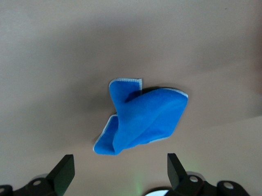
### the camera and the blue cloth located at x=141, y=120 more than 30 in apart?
No

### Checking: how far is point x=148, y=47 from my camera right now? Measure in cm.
25.8 cm

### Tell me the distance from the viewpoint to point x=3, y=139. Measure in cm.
37.2 cm

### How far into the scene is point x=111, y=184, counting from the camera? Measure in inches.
18.9 in

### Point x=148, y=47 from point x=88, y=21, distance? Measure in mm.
101 mm

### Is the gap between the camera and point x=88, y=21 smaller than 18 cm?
No

